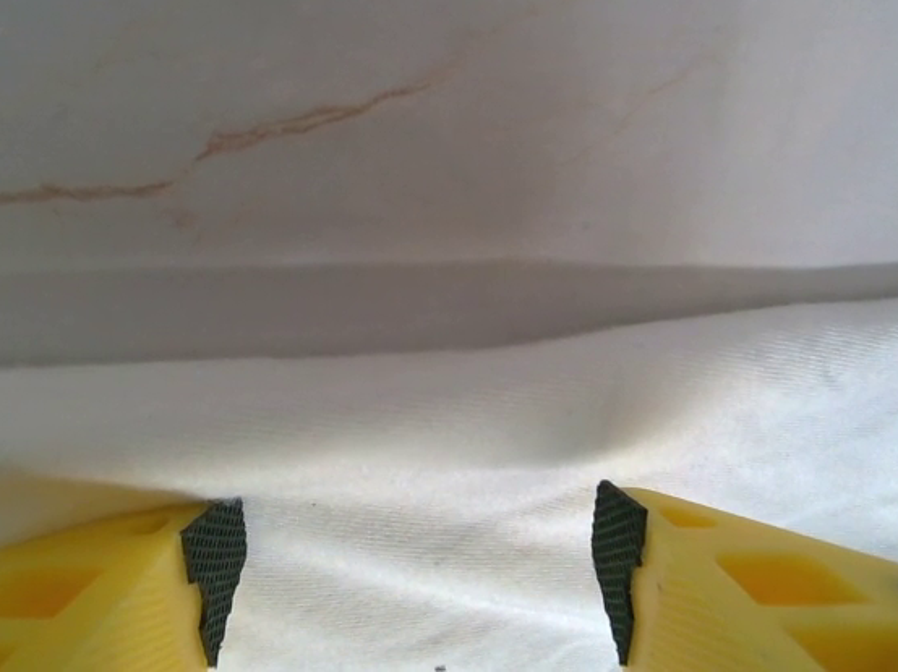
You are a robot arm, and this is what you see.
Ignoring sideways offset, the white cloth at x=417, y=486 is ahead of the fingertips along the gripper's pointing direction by 0.8 cm.
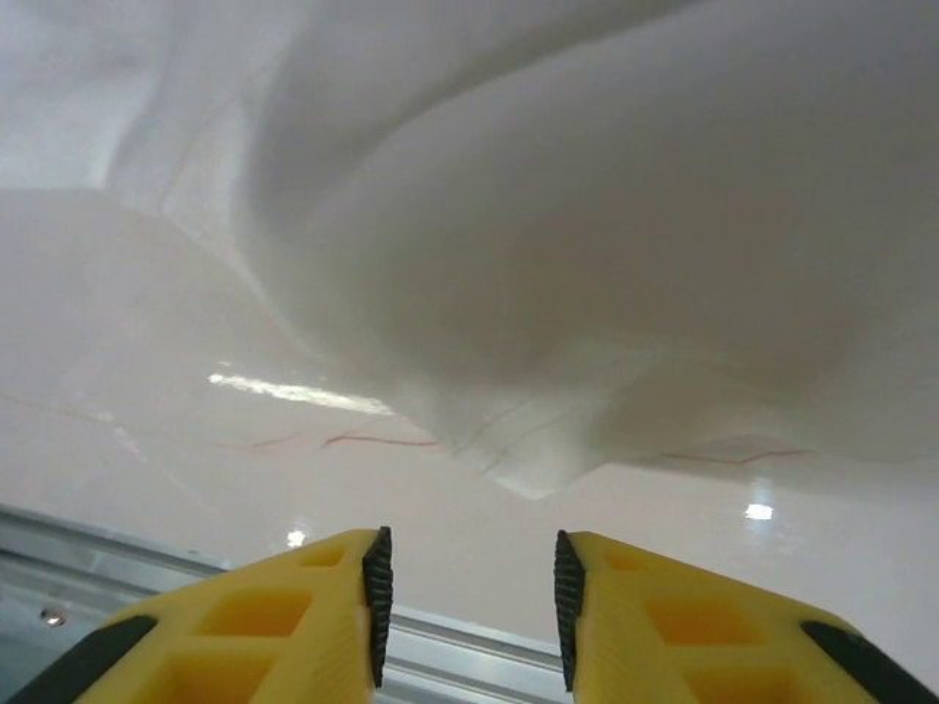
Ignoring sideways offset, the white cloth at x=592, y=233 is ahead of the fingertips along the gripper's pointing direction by 0.8 cm.
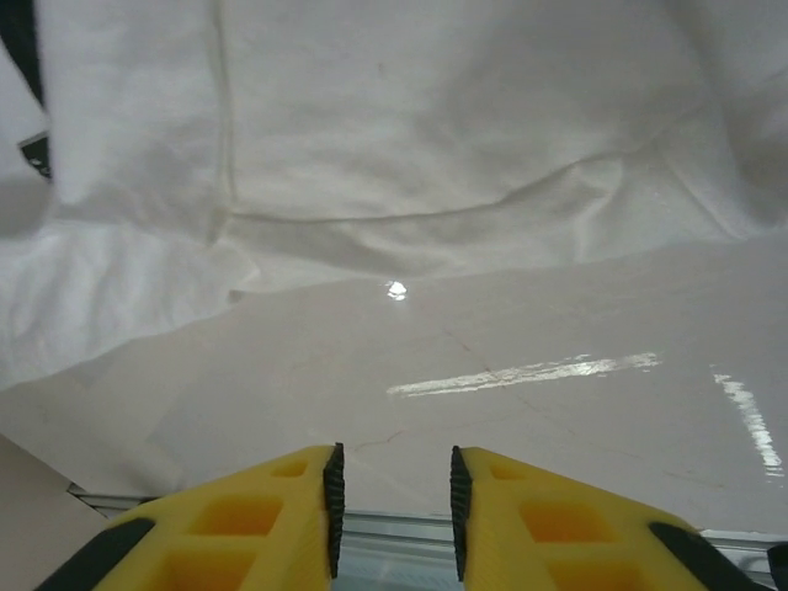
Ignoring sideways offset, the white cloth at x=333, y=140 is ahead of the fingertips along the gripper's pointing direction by 8.5 cm.
